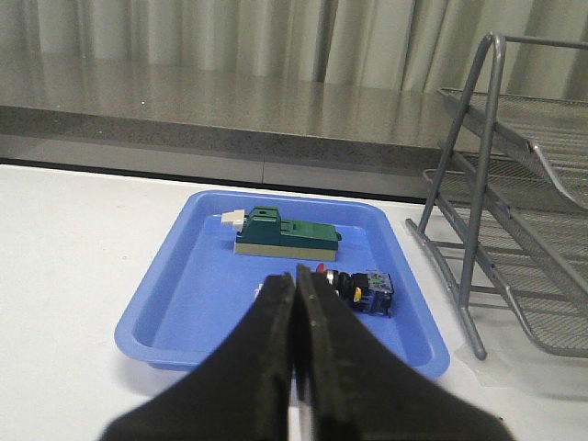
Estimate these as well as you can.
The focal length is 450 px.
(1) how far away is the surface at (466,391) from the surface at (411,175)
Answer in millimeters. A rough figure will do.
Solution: Approx. 406 millimeters
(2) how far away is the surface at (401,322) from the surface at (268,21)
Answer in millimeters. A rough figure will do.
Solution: Approx. 1004 millimeters
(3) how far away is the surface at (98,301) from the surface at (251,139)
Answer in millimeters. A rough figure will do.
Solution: Approx. 352 millimeters
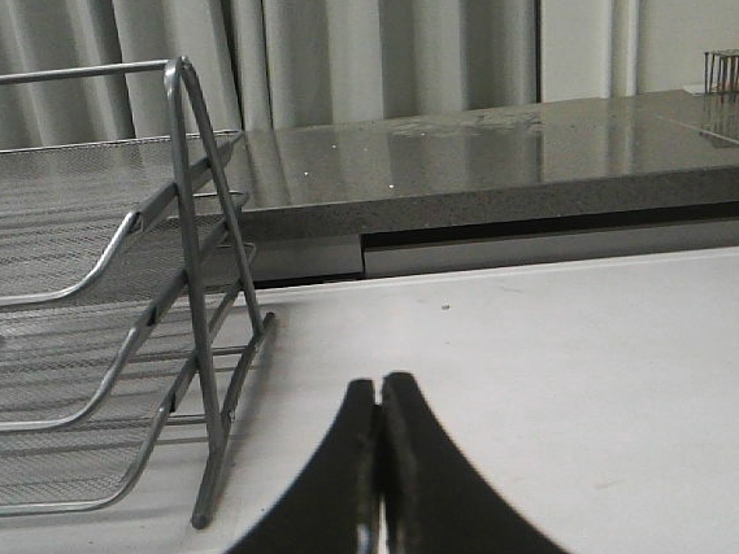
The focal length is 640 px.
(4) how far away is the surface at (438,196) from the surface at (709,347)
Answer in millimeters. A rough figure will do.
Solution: Approx. 288 millimeters
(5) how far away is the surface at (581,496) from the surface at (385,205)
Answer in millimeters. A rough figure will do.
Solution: Approx. 373 millimeters
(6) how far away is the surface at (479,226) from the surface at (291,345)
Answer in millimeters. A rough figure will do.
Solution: Approx. 255 millimeters
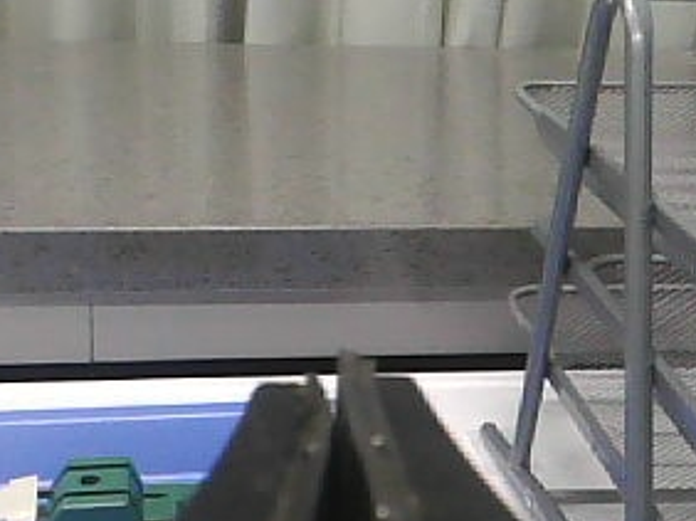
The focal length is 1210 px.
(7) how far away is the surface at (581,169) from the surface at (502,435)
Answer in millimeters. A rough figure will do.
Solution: Approx. 192 millimeters
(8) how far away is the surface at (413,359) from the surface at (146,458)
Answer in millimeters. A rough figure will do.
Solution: Approx. 206 millimeters
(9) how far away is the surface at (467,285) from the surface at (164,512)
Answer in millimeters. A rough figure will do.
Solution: Approx. 274 millimeters
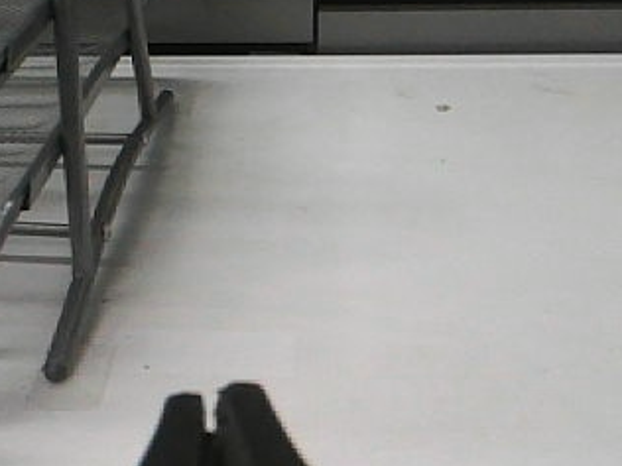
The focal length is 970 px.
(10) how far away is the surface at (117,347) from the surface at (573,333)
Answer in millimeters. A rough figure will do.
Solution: Approx. 189 millimeters
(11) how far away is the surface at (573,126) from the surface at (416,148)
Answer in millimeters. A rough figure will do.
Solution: Approx. 96 millimeters
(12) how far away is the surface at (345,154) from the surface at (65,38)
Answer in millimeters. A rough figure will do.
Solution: Approx. 209 millimeters
